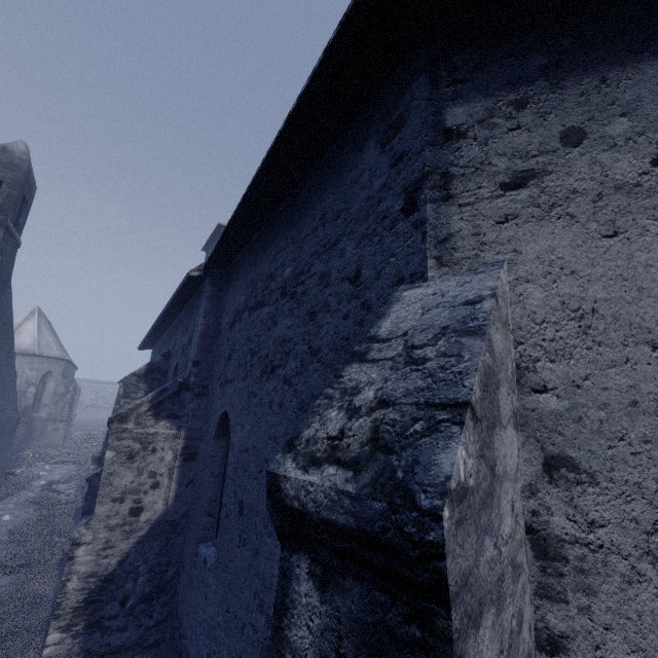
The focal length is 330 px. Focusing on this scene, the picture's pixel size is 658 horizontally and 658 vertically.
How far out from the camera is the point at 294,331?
150 inches

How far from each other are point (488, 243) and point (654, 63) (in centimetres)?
154

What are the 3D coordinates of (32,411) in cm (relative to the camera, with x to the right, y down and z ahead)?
(-2499, 697, 2772)

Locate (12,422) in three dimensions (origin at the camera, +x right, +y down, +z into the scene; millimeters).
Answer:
(-14294, 4207, 14875)

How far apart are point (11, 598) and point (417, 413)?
1032 centimetres

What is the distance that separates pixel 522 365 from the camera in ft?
6.18

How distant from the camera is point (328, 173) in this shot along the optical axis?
384 centimetres

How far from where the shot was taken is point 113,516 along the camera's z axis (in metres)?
5.76

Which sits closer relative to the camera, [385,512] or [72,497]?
[385,512]

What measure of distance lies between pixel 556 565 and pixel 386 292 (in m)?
1.84

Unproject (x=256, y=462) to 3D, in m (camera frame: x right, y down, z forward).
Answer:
(-0.88, 1.62, 4.01)

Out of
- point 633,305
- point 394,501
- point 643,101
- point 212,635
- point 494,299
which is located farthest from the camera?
point 212,635

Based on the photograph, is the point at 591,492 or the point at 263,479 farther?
the point at 263,479

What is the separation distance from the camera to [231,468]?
471cm

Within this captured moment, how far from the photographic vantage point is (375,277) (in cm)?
268

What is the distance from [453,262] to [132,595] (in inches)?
295

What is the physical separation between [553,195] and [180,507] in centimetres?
734

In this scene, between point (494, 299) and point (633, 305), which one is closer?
point (494, 299)

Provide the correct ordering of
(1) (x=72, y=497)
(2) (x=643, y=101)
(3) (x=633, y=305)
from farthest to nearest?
(1) (x=72, y=497), (2) (x=643, y=101), (3) (x=633, y=305)

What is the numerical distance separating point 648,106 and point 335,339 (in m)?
2.61

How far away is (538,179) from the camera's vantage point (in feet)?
7.00

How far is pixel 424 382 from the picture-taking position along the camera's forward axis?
1.27m

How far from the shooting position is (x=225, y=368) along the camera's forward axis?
6000mm
